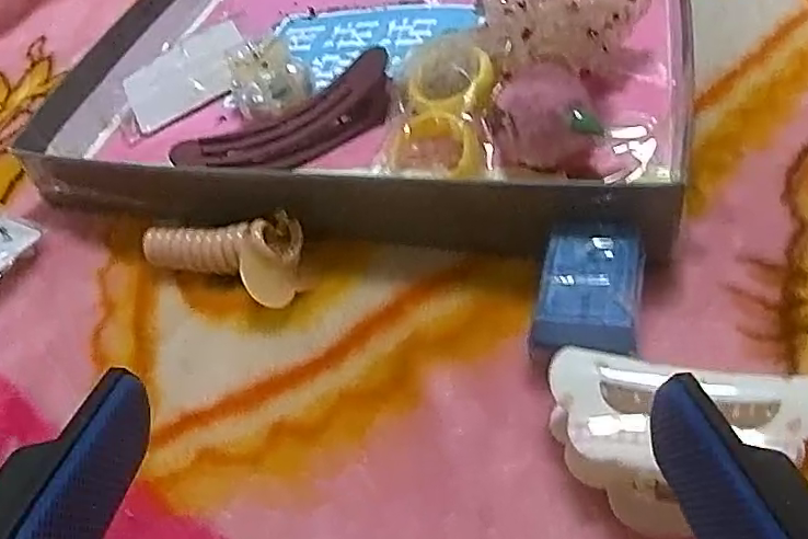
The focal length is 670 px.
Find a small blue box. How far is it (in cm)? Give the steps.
Position in the image: (590, 282)
Opposite edges: (540, 284), (640, 294)
Span in pixels = √((640 - 540)² + (294 - 284)²) = 100 px
Real span ≈ 3.0 cm
Depth = focal length × real span / span in pixels = 670 × 3.0 / 100 = 20.1 cm
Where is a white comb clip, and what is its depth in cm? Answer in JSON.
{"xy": [602, 396], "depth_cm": 16.3}
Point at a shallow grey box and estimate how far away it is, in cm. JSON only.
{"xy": [505, 217], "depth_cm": 21.6}
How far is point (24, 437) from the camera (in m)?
0.22
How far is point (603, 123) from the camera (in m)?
0.26
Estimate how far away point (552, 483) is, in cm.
17.2
